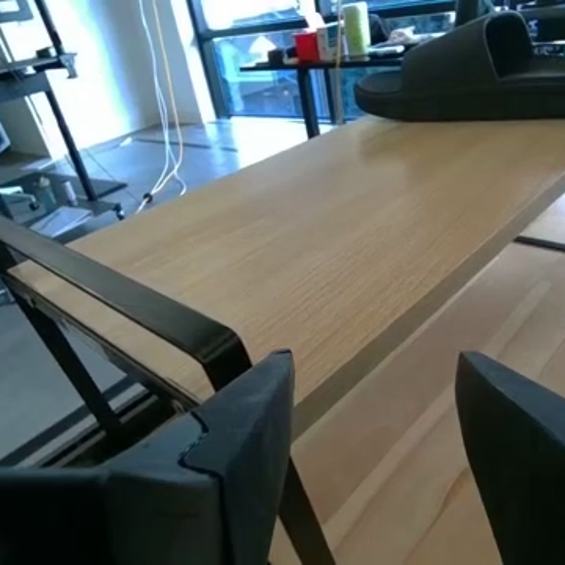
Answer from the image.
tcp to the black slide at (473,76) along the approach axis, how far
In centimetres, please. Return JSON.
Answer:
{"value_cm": 28.5}
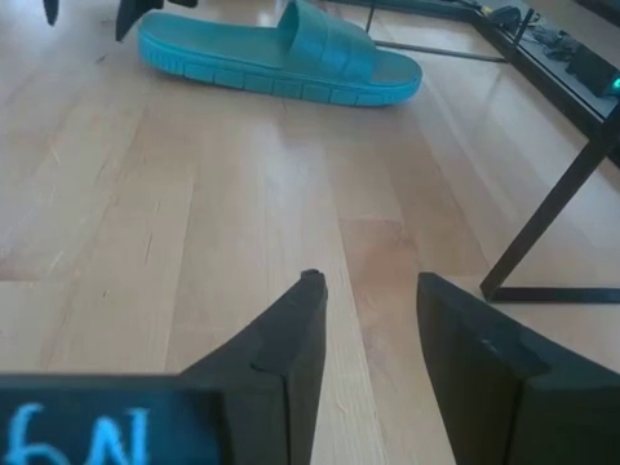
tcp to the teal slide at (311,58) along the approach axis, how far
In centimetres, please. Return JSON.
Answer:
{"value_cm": 29.8}
